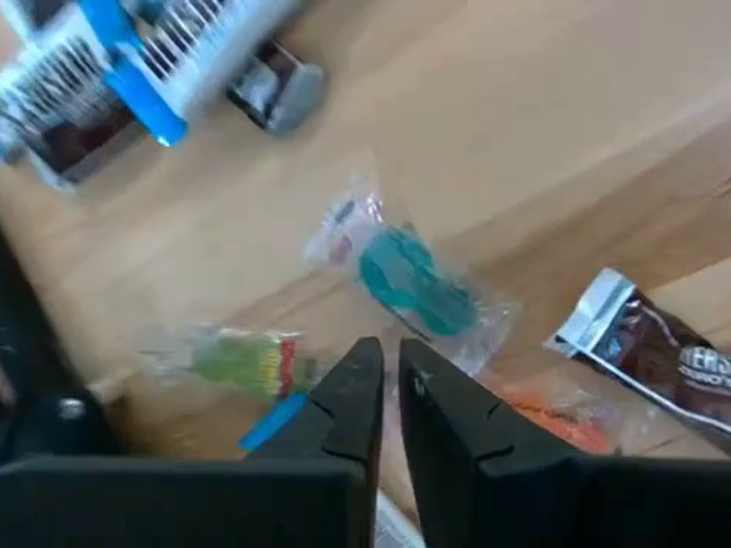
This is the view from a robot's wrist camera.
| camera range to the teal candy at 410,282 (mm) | 182 |
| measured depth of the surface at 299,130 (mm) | 185 |
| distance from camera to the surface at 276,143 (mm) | 189 |
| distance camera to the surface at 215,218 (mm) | 201 |
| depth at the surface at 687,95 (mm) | 152 |
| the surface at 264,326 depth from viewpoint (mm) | 203 |
